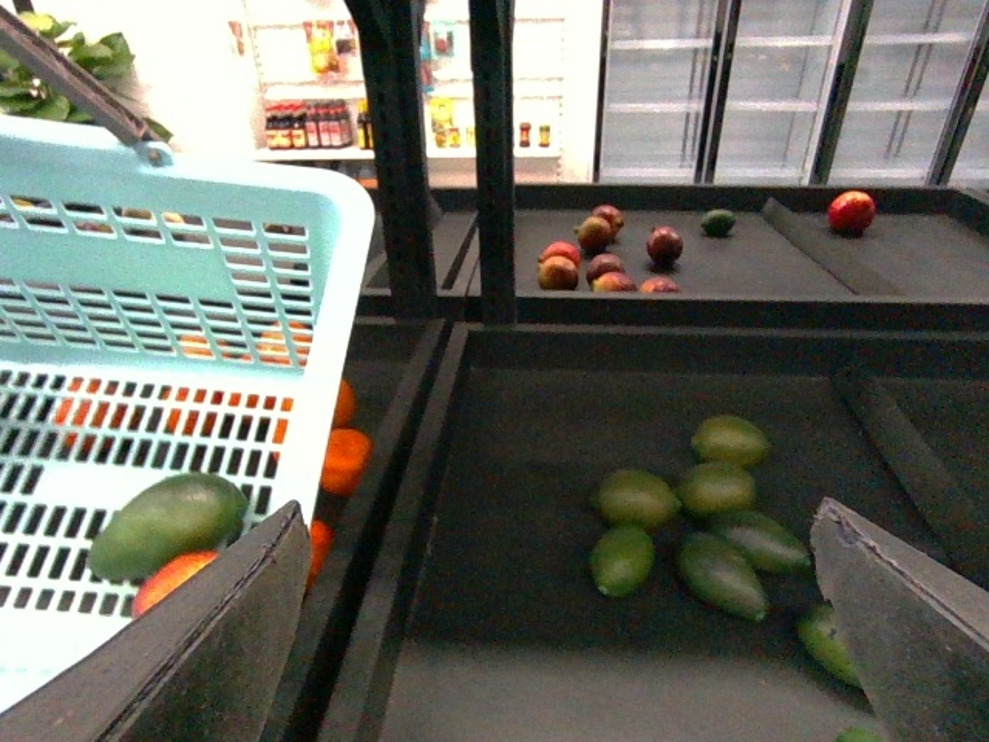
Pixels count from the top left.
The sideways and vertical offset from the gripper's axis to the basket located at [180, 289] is 21 centimeters left and 8 centimeters down.
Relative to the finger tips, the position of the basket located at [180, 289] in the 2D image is higher.
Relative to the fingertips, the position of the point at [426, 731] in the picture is lower.
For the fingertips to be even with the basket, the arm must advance 30 centimeters.
